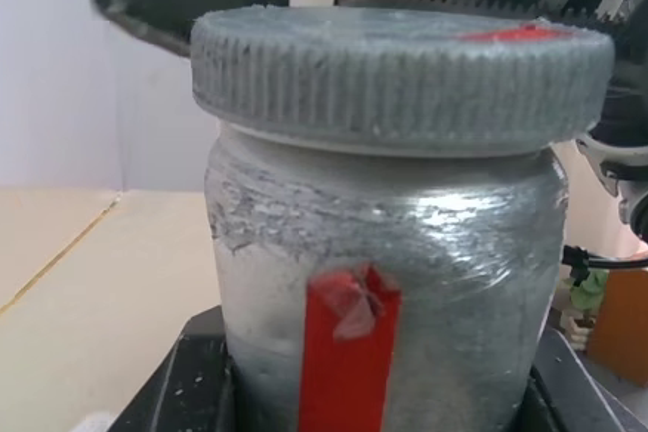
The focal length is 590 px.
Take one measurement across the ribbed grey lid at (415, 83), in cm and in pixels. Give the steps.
Actual size ≈ 4.3 cm
Opposite edges: (193, 70), (603, 95)
Size in pixels = √((603 − 193)² + (95 − 70)²) = 411 px
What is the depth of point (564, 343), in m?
0.079
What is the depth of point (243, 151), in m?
0.062
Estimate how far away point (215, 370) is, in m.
0.073
